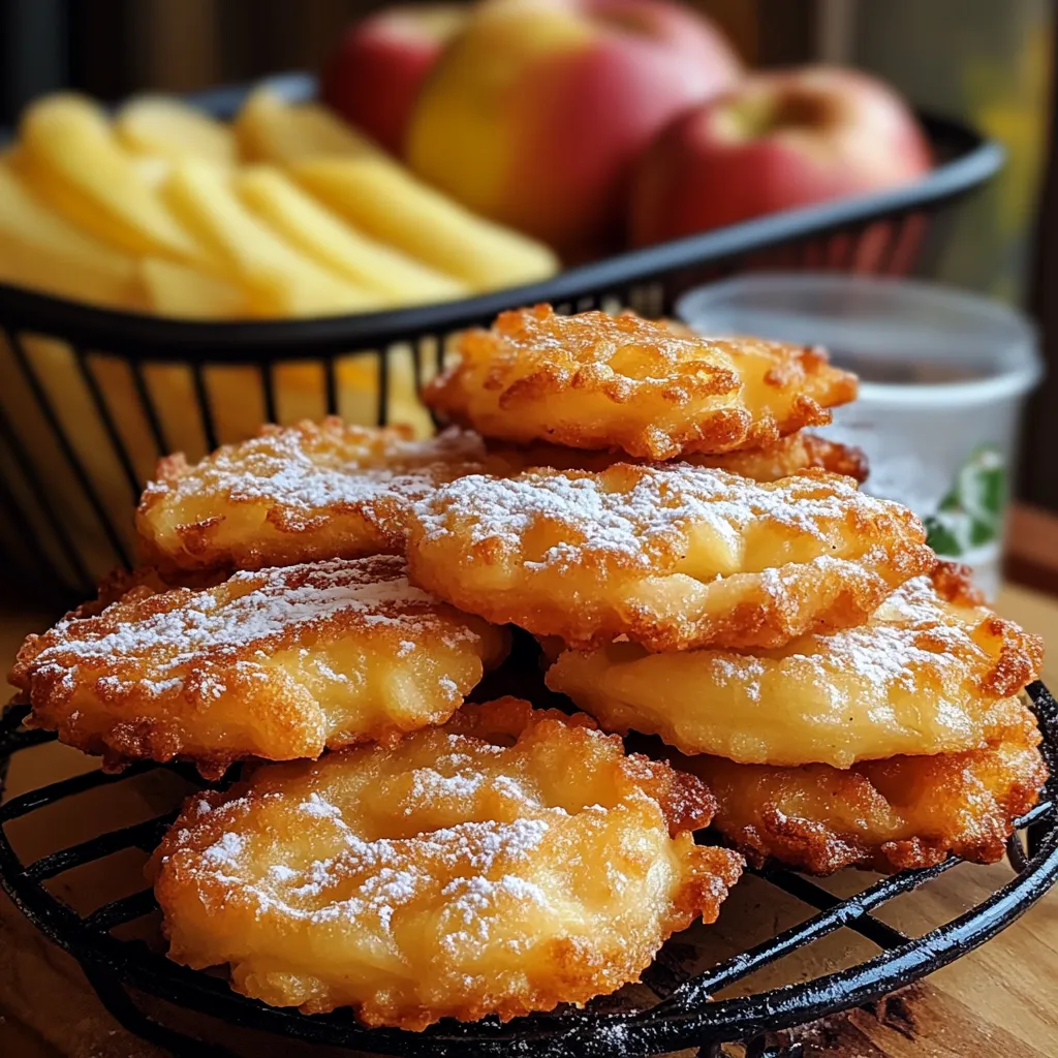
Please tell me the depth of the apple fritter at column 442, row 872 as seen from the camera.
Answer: 292 mm
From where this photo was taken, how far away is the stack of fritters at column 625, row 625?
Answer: 299 mm
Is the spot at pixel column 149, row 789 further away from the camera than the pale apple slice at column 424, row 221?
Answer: no
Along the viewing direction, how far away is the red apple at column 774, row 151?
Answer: 536 mm
